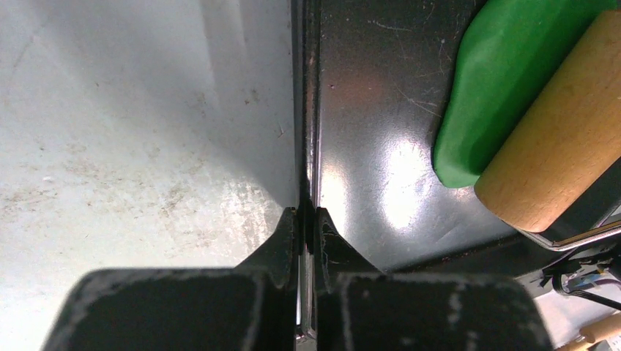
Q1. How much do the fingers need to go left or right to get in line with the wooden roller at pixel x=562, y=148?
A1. right: 11.1 centimetres

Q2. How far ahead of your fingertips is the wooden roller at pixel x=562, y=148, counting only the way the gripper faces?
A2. approximately 1.3 centimetres

